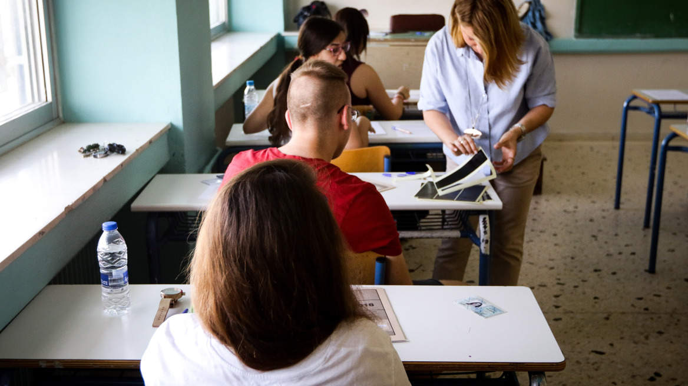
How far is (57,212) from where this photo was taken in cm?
164

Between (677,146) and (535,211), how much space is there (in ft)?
3.70

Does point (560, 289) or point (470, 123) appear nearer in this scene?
point (470, 123)

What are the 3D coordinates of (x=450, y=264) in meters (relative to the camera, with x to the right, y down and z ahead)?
(0.45, 0.30, 2.76)

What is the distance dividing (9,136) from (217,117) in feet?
8.78

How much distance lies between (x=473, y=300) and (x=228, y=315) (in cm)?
86

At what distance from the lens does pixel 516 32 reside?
7.82ft

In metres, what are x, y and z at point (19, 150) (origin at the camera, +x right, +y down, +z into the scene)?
(-1.05, -0.14, 2.11)

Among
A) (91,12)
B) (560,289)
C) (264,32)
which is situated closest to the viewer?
(91,12)

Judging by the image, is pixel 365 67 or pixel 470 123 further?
pixel 365 67

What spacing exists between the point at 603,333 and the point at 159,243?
6.10ft

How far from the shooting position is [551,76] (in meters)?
2.48

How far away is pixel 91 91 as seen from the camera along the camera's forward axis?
251cm

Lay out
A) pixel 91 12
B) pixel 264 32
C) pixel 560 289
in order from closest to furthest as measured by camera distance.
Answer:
pixel 91 12 < pixel 560 289 < pixel 264 32

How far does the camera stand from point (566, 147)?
237 inches

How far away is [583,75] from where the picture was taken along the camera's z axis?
6215mm

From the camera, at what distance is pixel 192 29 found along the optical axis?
2.76 meters

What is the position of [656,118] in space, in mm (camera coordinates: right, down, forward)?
(1813, -432, 3777)

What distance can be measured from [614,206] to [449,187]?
245cm

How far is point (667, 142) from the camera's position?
3.24 metres

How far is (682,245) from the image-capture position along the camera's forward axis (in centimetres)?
370

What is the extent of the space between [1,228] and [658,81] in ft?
20.1

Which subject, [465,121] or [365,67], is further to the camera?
[365,67]
